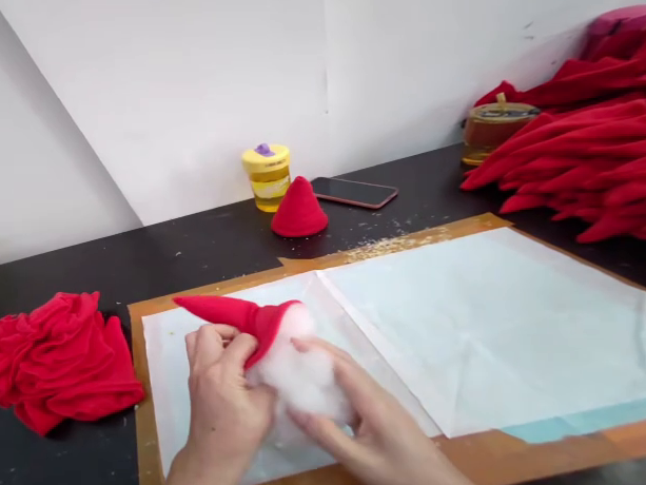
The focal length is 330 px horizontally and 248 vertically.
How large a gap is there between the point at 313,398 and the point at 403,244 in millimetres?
362

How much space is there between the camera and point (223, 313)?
310 mm

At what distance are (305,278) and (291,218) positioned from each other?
0.129 metres

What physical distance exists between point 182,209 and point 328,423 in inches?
21.53

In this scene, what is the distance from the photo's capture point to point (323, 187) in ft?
2.571

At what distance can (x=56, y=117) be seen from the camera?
409 millimetres

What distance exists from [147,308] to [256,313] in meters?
0.239

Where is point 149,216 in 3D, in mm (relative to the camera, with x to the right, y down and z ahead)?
(-347, -75, 620)

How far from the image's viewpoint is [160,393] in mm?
339

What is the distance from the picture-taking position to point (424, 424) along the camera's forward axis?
0.344 metres

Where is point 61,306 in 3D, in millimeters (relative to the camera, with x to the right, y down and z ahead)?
(-280, 97, 296)

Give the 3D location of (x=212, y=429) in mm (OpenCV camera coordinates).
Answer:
(-75, 179, 227)

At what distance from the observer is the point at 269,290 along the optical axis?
0.471 meters

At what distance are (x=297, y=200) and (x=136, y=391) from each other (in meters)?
0.397

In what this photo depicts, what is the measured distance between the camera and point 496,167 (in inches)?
25.28

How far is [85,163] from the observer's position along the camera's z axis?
47.7 cm

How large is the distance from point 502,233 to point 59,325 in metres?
0.595

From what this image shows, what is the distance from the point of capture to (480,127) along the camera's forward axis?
680 mm
